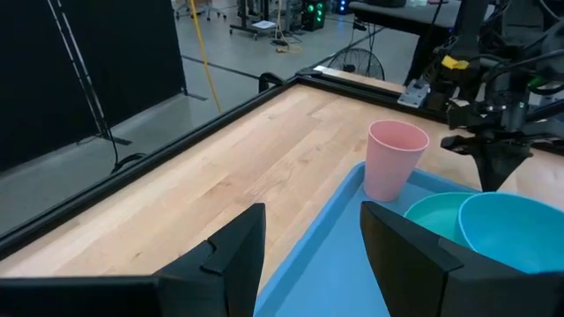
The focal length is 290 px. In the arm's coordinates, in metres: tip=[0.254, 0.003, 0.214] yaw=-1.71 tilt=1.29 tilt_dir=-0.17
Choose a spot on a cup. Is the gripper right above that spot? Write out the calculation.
Cup: at (394, 158)
Going straight down, the gripper lands: below the image
Offset right in the image ~ 0.159 m
Offset up in the image ~ 0.247 m
Image right, in the arm's axes = (cos(yaw), sin(yaw)) = (cos(-1.71), sin(-1.71)) = (-0.139, -0.990)
Image up, in the arm's axes = (-sin(yaw), cos(yaw)) = (0.990, -0.139)
Move = offset right * image right + offset up * image up = 0.159 * (-0.139, -0.990) + 0.247 * (0.990, -0.139) = (0.222, -0.192) m
Goal = tip + move = (0.254, 0.003) + (0.222, -0.192) = (0.476, -0.189) m
Length of the move = sqrt(0.222**2 + (-0.192)**2) = 0.294 m
Lined up (within 0.02 m)? 0.294 >= 0.02, so no
